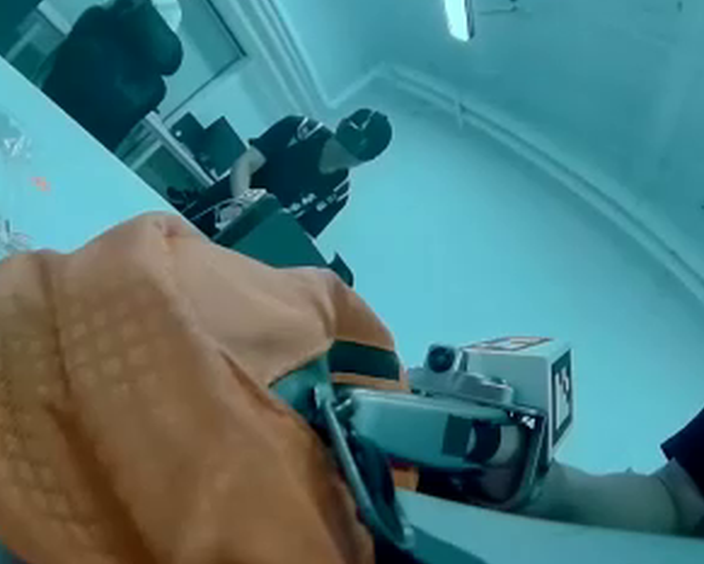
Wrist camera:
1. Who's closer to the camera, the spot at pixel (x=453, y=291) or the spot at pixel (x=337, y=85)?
the spot at pixel (x=453, y=291)
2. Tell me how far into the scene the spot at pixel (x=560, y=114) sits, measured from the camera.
~2.66 meters
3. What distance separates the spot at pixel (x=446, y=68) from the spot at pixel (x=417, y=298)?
~2.15 meters
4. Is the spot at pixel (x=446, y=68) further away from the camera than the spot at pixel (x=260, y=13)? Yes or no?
yes
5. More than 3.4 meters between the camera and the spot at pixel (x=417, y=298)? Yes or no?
no
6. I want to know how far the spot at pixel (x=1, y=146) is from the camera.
~0.32 meters
